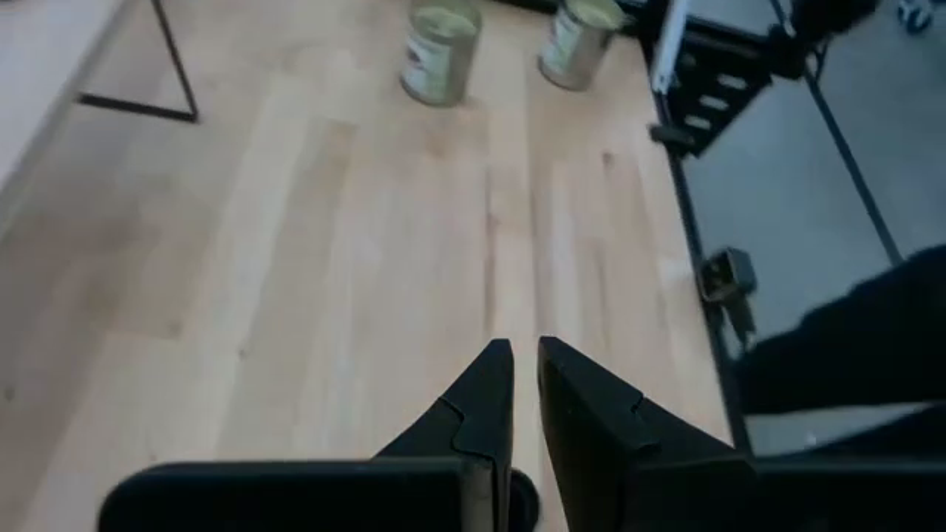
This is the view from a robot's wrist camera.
Question: Depth reading at the printed label seen at <424, 74>? Use cm.
Answer: around 50 centimetres

Question: What does the printed label seen at <424, 74> measure across? Use cm.
Answer: around 5 centimetres

